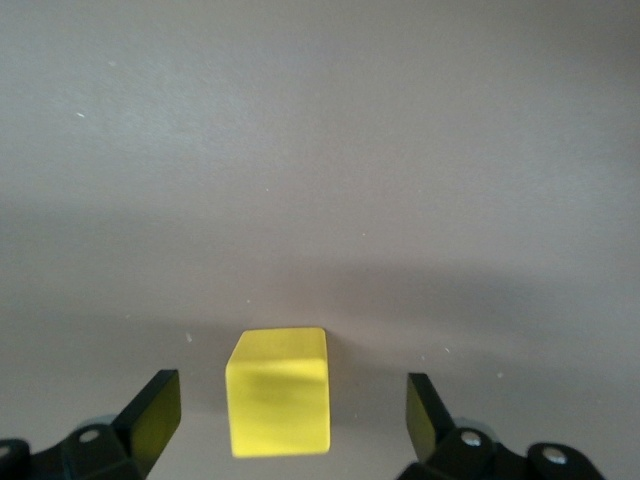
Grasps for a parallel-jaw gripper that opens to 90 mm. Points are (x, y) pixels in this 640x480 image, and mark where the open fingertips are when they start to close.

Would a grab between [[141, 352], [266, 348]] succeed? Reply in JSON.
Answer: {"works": false, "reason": "finger_hits_object"}

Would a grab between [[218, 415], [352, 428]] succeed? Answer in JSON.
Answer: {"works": true}

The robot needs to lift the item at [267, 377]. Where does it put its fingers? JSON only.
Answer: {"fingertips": [[223, 382], [348, 382]]}

